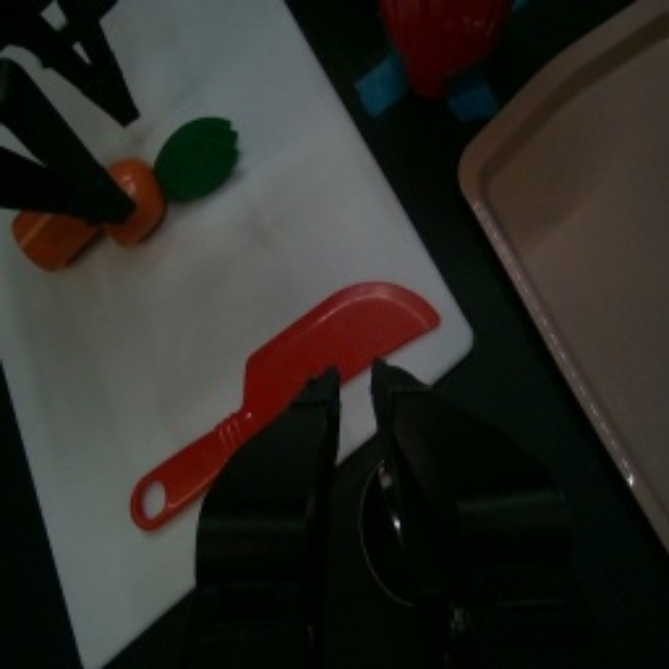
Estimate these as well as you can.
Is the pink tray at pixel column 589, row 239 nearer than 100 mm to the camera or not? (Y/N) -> N
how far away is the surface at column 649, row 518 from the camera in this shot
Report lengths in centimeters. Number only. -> 18
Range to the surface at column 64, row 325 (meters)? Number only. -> 0.27
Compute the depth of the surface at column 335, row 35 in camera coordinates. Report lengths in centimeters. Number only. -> 27
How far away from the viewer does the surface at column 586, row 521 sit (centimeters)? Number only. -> 19
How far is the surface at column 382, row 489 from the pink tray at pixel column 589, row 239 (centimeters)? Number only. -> 14
